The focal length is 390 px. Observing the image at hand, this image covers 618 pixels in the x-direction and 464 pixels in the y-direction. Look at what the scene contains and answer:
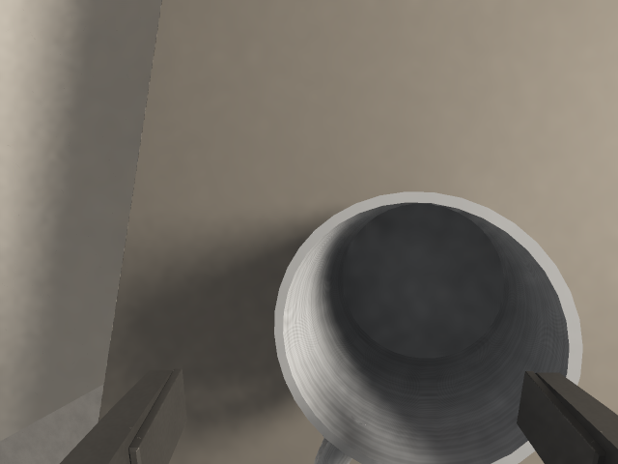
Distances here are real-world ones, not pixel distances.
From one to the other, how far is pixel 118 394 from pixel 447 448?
0.741ft

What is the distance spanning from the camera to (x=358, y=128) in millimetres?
206

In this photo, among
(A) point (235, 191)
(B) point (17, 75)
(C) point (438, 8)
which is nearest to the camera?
(C) point (438, 8)

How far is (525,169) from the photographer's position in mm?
184

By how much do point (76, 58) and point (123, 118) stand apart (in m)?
0.118

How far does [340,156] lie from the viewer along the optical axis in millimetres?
209

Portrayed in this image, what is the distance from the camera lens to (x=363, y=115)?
0.671 feet

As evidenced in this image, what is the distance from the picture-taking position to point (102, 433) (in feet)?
0.242

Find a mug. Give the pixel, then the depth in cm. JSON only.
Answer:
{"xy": [421, 331], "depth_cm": 19.9}

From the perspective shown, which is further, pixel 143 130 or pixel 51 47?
pixel 51 47

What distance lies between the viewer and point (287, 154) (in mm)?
218

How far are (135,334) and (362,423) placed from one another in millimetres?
180

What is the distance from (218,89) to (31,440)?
5.817 feet

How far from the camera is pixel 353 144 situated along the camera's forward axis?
207 millimetres

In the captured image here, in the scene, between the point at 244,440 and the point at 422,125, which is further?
the point at 244,440

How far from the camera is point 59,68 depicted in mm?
530

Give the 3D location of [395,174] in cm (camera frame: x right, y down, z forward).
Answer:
(4.5, -3.0, 20.2)

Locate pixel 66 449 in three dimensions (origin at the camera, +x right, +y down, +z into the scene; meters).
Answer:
(-0.866, 0.773, 1.396)
